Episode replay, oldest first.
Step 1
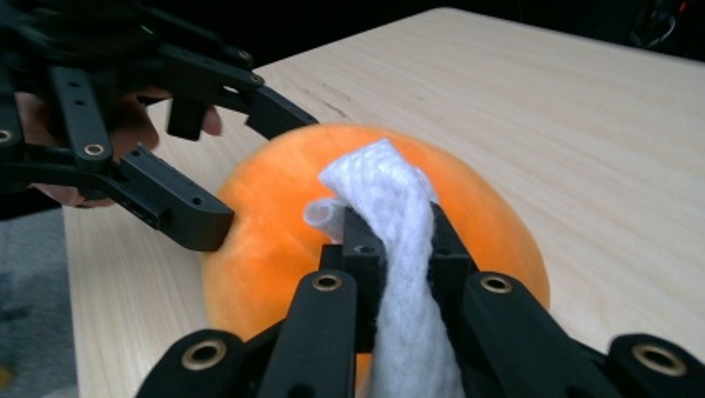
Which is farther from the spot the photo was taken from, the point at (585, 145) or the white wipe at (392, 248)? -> the point at (585, 145)
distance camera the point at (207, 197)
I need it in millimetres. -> about 123 mm
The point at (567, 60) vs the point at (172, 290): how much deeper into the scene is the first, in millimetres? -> about 191 mm
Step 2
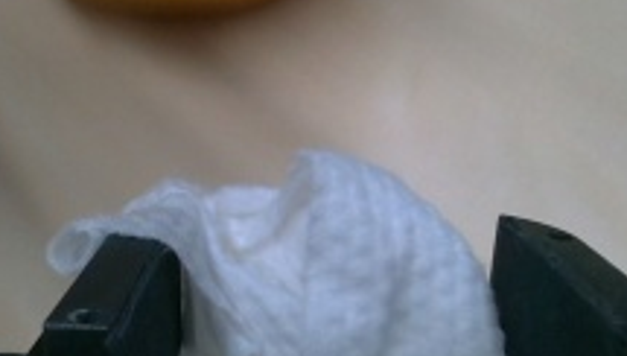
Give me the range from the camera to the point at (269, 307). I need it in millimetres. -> about 78 mm
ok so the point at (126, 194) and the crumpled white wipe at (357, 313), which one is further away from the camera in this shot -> the point at (126, 194)
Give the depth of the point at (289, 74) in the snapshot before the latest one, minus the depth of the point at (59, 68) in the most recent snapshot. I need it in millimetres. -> 253 mm
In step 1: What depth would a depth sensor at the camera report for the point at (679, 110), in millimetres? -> about 322 mm
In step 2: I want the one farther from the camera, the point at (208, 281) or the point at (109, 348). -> the point at (208, 281)
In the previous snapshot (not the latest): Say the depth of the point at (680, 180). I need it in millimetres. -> about 257 mm
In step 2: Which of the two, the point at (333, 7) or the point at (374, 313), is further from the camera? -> the point at (333, 7)
